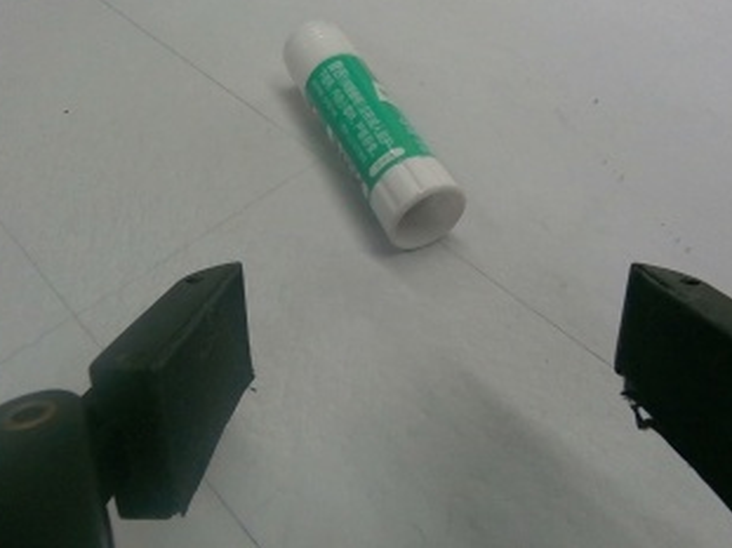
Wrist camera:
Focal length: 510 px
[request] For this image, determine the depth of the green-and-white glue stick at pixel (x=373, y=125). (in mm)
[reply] 157 millimeters.
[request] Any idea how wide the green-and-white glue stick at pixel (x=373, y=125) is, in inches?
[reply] 0.9 inches.
